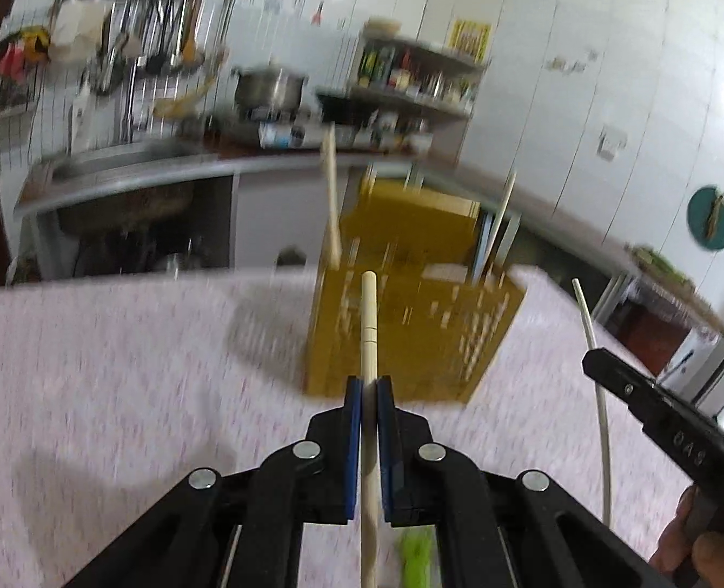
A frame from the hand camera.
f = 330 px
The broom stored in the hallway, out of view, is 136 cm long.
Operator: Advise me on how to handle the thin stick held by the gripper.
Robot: Grip it gently but firmly near the middle and avoid bending it, since it is thin and could snap.
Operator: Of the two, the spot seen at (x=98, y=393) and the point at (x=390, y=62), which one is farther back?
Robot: the point at (x=390, y=62)
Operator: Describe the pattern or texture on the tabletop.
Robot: The pale tabletop has a speckled pattern of small darker flecks.
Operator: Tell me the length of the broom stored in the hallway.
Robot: The broom is 136 cm long.
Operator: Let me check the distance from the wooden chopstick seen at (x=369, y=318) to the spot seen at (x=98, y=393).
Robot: 242 mm
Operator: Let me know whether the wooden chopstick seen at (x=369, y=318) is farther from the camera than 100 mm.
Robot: yes
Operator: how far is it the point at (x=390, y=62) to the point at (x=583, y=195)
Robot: 1279 mm
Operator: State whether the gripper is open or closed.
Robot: Closed on a stick
